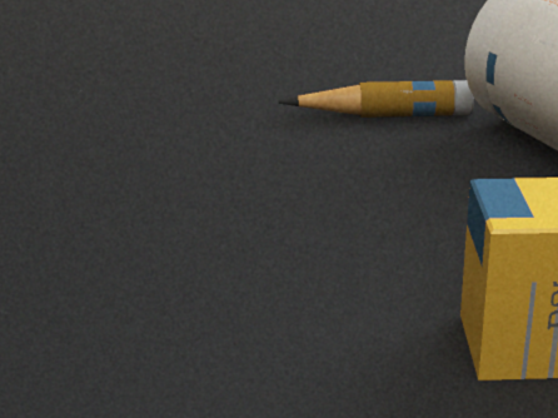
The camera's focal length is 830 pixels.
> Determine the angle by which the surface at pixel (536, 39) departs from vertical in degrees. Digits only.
32
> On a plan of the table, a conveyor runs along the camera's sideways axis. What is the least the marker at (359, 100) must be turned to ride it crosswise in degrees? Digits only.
88
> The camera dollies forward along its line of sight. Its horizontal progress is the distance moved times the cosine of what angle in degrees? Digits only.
29
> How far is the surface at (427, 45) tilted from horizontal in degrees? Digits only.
0
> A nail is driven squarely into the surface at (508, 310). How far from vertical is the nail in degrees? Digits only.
90
